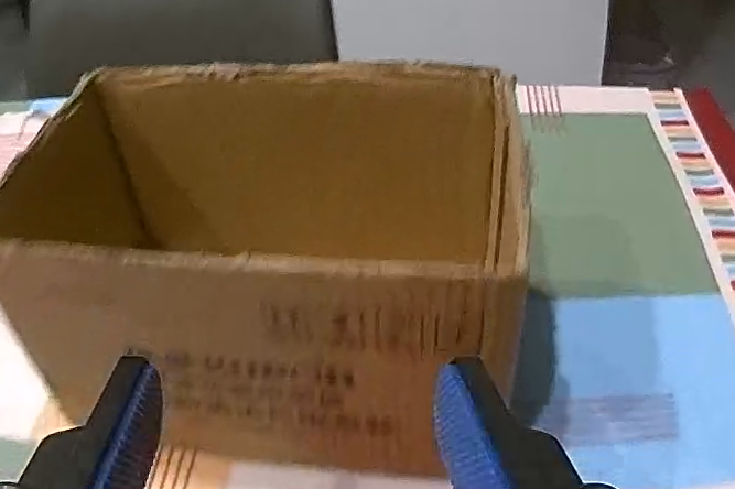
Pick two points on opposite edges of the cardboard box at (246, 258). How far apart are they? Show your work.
True span ≈ 20.0 cm
Edges: (242, 456), (251, 67)
Span in pixels = √((251 − 242)² + (456 − 67)²) = 389 px
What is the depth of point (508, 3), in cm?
131.4
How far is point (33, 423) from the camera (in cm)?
36.7
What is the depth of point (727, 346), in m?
0.338
